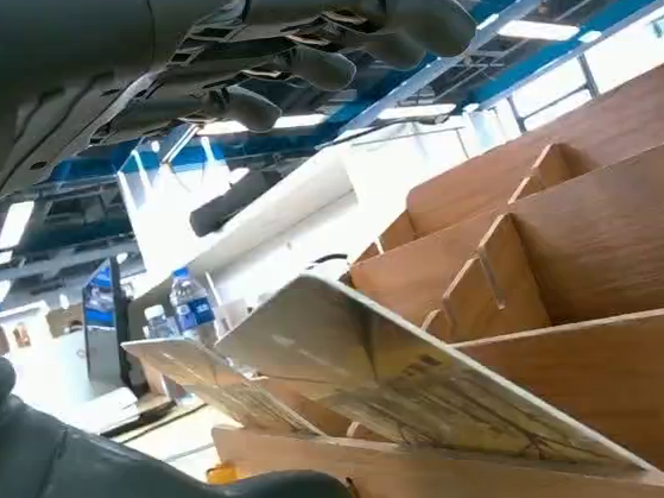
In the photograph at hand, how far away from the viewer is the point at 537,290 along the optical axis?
7.00 inches

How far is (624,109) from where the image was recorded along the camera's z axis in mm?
185

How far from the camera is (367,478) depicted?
121 millimetres

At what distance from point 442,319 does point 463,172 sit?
11.7cm

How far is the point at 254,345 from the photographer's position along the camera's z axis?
0.09 metres

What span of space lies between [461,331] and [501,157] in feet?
0.35

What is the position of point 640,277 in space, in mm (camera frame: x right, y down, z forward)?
(94, 9, 151)

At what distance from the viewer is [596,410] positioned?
0.330 ft

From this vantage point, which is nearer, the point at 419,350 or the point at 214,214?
the point at 419,350

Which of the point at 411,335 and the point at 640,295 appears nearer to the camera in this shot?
the point at 411,335

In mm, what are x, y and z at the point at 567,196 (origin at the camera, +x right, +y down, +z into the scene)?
(76, -17, 163)

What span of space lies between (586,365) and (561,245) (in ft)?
0.26

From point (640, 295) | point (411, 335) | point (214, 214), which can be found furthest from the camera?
point (214, 214)

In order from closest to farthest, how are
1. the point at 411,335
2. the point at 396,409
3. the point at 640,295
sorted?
the point at 411,335 → the point at 396,409 → the point at 640,295

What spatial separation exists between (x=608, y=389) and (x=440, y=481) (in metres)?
0.04

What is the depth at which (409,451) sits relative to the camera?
4.14 inches

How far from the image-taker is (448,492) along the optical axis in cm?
9.8

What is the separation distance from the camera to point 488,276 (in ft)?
0.55

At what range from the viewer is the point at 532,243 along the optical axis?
0.18m

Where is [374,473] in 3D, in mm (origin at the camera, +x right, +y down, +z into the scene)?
(10, 53, 118)

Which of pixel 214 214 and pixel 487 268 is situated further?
pixel 214 214

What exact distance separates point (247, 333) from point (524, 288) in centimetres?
12.0
